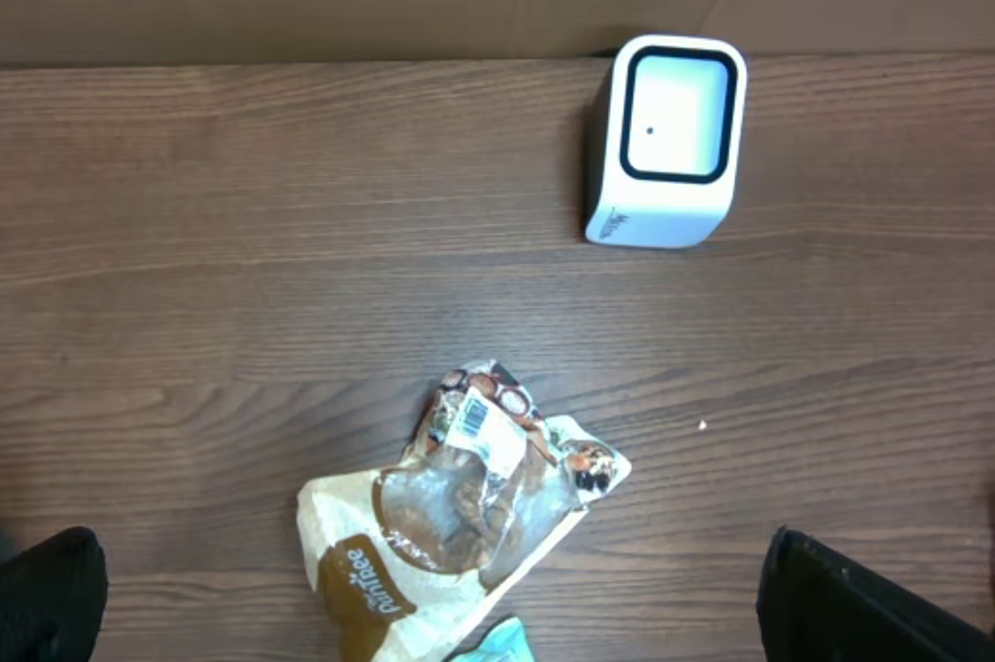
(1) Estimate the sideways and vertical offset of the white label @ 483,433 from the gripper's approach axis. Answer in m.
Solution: Right by 0.038 meters, then down by 0.156 meters.
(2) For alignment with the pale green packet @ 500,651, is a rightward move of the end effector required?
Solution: Yes.
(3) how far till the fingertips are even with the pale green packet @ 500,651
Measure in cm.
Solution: Roughly 19.7 centimeters.
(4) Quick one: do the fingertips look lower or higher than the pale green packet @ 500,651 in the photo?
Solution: Higher.
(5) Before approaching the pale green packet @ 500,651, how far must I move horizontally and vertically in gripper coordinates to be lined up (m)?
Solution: Right by 0.048 meters, then down by 0.274 meters.
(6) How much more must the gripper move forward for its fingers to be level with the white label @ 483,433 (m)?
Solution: Roughly 0.268 meters.
